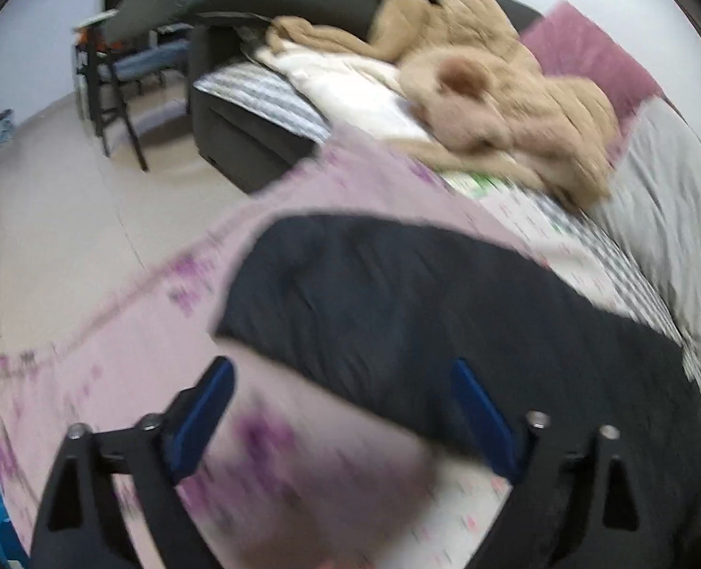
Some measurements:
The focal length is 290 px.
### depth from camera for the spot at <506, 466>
approximately 6.3 centimetres

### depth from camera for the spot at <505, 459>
approximately 6.5 centimetres

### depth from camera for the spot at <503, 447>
approximately 6.8 centimetres

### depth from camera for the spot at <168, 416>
approximately 6.8 centimetres

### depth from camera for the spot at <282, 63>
approximately 53.8 centimetres

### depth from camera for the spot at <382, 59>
approximately 58.8 centimetres

